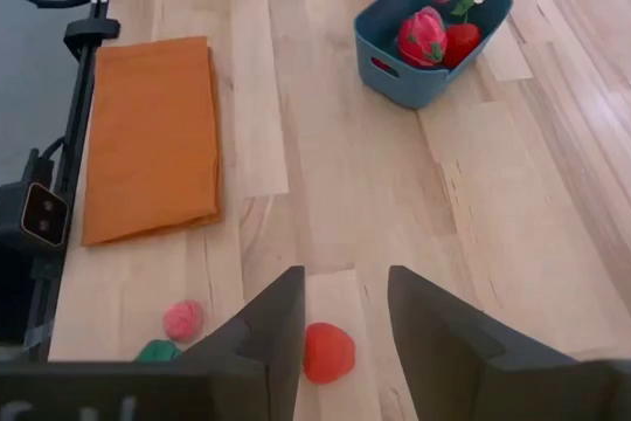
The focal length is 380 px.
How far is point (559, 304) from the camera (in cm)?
29.8
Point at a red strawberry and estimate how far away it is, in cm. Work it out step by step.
Location: (463, 34)
Edges: (460, 63), (465, 24)
Span in pixels = √((465 - 460)² + (63 - 24)²) = 39 px
Physical span ≈ 4.2 cm
Depth = focal length · physical span / span in pixels = 380 · 4.2 / 39 = 40.9 cm
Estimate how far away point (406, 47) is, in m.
0.369
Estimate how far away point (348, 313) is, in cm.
29.7
